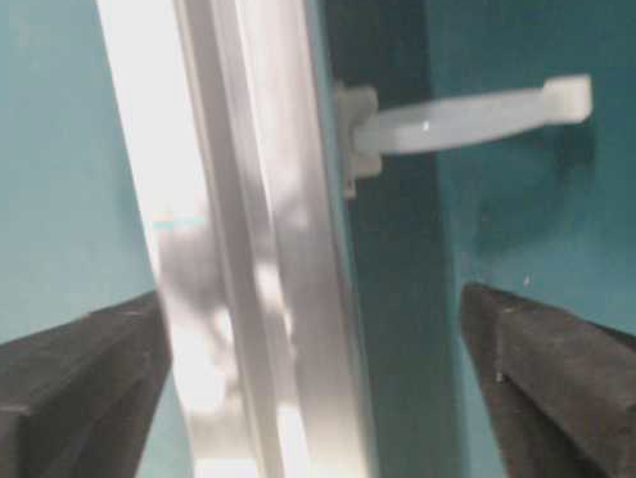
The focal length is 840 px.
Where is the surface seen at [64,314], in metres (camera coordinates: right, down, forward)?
(-0.057, 0.017, 0.186)

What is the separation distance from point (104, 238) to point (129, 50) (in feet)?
0.228

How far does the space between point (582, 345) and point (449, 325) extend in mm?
75

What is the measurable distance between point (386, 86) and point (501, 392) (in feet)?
0.215

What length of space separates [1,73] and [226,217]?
6.6 cm

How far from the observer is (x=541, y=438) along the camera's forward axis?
12.4cm

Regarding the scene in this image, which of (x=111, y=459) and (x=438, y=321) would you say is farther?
(x=438, y=321)

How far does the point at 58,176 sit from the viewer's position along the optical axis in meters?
0.176

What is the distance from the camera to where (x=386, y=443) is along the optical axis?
0.637 ft

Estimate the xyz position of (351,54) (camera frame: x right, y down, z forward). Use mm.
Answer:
(7, -36, 165)

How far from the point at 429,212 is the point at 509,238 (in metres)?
0.018

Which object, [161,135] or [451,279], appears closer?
[161,135]

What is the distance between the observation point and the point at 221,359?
0.140 metres

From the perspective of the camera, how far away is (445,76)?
0.167 m

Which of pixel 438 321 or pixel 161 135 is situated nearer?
pixel 161 135

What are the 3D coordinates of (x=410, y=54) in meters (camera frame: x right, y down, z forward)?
(0.018, -0.036, 0.166)

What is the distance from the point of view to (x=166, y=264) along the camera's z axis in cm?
13.8

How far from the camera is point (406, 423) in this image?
193 mm

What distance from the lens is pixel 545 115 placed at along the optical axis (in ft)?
0.511

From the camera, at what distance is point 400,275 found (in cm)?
18.1

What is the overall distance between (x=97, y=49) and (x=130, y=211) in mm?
34

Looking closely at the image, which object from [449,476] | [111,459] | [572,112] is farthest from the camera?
[449,476]

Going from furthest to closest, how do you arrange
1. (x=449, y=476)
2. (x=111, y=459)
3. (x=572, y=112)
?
(x=449, y=476)
(x=572, y=112)
(x=111, y=459)
